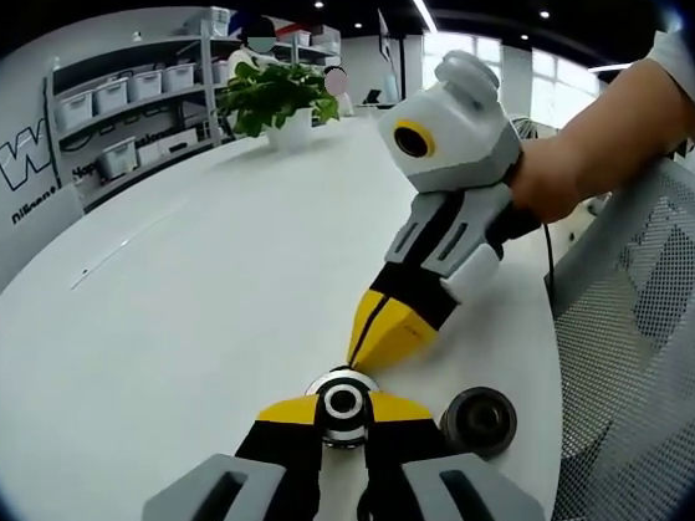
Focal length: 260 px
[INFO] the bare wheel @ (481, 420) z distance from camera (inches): 4.0
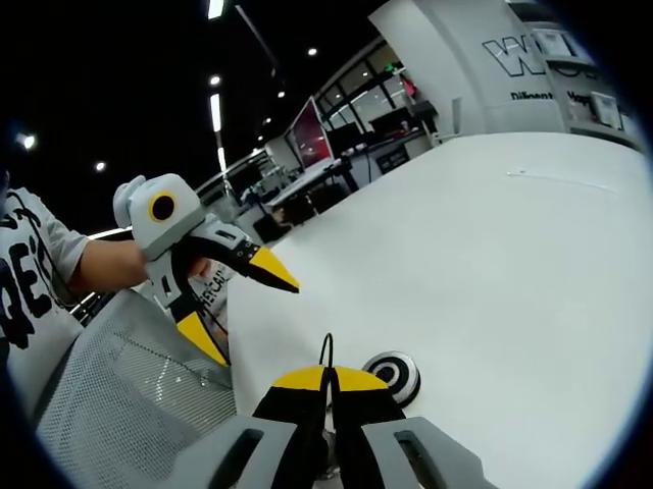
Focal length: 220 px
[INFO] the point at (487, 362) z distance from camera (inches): 4.2
